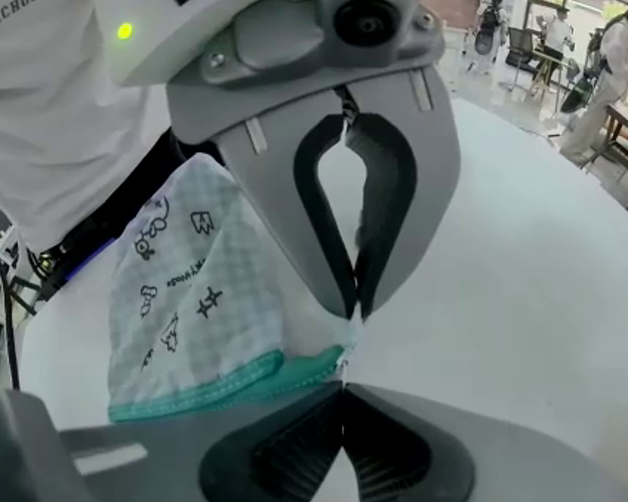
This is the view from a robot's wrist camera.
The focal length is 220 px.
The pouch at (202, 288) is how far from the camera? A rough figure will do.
13 cm
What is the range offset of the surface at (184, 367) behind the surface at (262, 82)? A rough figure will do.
2 cm
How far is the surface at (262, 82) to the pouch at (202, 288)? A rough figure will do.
11 cm
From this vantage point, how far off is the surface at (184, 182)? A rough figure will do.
15 cm
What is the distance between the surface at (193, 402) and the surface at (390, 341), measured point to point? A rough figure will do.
11 cm
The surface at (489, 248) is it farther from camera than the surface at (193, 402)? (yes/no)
Yes
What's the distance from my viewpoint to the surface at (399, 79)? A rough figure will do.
8 cm
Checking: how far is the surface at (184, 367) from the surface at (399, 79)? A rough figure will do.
18 cm
